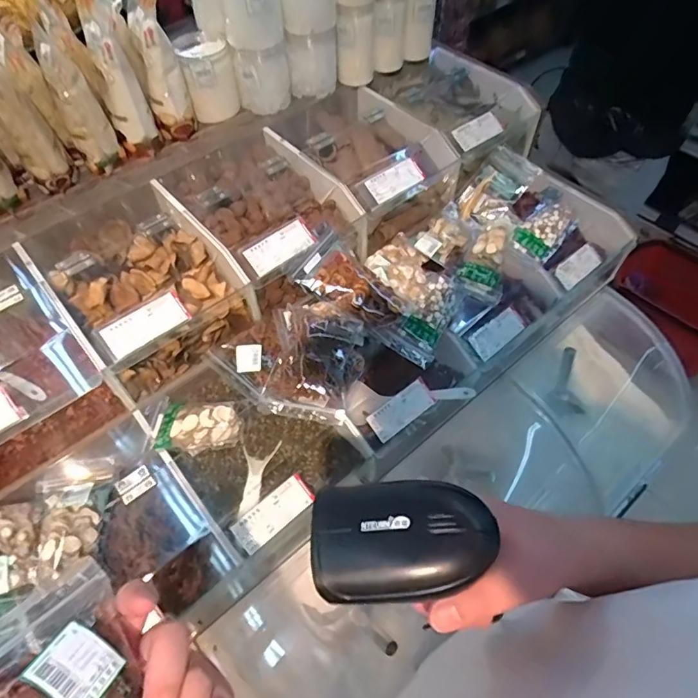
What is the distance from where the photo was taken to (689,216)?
1.74 m

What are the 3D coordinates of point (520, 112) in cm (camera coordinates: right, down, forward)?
(29.5, -40.7, 86.5)

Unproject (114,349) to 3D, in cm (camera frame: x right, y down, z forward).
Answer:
(-27.1, 0.0, 57.8)

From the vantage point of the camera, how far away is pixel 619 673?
10.04 inches

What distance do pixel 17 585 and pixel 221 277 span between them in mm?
413

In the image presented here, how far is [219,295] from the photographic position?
0.67m

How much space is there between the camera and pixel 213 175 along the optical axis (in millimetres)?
792

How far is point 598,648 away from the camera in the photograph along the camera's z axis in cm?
28.4

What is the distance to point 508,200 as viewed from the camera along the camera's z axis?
79.7 centimetres

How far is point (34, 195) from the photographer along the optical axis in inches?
27.64

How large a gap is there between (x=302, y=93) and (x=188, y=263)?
14.77 inches

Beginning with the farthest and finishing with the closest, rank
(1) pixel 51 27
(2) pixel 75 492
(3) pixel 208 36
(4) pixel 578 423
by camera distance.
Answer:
(4) pixel 578 423
(3) pixel 208 36
(1) pixel 51 27
(2) pixel 75 492

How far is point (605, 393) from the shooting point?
3.312ft

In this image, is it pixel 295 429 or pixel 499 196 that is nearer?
pixel 295 429

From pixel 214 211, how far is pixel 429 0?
0.50 meters

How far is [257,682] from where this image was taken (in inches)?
29.95

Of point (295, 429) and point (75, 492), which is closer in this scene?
point (75, 492)

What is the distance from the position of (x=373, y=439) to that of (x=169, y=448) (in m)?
0.25

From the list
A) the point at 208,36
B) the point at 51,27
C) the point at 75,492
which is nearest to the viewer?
the point at 75,492

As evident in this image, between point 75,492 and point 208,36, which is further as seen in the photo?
point 208,36

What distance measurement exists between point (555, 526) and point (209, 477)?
1.409ft

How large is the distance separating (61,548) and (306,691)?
19.15 inches

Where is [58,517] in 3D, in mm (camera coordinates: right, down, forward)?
(-313, 181, 540)
